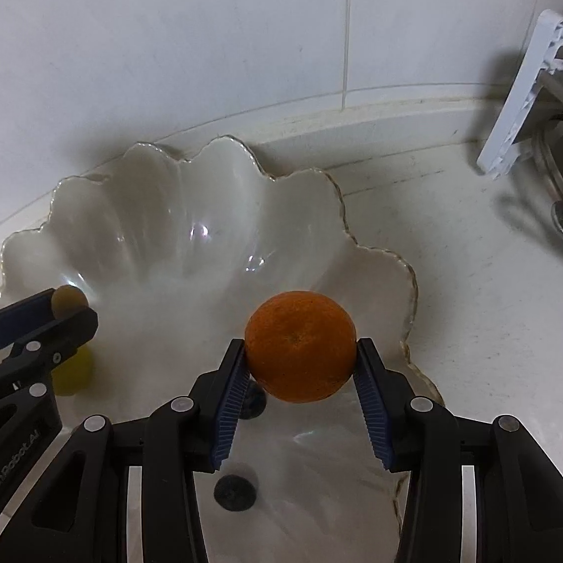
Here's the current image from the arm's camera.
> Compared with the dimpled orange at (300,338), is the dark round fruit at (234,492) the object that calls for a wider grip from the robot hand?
no
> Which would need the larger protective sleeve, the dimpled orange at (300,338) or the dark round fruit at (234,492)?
the dimpled orange
